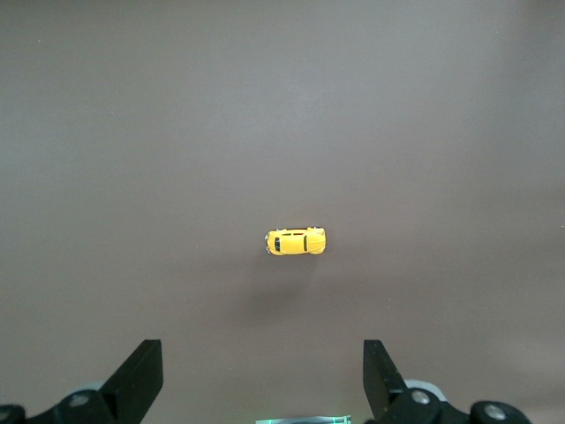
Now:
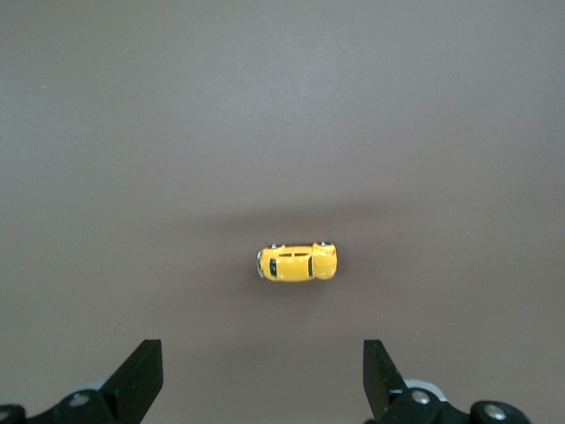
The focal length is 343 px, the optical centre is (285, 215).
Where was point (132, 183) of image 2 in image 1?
[172, 182]
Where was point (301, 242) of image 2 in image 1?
[298, 227]
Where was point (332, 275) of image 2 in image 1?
[322, 250]
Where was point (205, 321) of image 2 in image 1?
[224, 290]
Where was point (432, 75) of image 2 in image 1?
[391, 102]
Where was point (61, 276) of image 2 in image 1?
[114, 255]
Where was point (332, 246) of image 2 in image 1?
[322, 229]
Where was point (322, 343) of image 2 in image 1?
[316, 307]
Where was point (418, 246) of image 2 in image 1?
[388, 229]
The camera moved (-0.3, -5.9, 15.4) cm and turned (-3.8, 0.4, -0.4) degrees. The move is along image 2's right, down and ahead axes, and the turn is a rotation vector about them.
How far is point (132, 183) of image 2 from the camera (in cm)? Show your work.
In image 1: (172, 182)
Lens distortion: small
Corrected for the turn = (172, 182) rotated by (3.8, -0.4, 0.4) degrees = (169, 158)
Disparity in x = 169 - 132 = 37 px
Pixels from centre = 169 - 285 = -116 px
Depth = (focal length * move right - pixels from centre * move ahead) / disparity = (343 * (-0.3) - (-116) * 15.4) / 37 = (-102.9 - (-1786.4)) / 37 = 1683.5 / 37 = 45.5 cm
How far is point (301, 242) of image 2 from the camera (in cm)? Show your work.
In image 1: (298, 227)
Lens distortion: small
Corrected for the turn = (298, 227) rotated by (3.8, -0.4, 0.4) degrees = (296, 204)
Disparity in y = 204 - 242 = -38 px
Pixels from centre = 204 - 215 = -11 px
Depth = (focal length * move down - pixels from centre * move ahead) / disparity = (343 * (-5.9) - (-11) * 15.4) / (-38) = (-2023.7 - (-169.4)) / (-38) = -1854.3 / (-38) = 48.8 cm
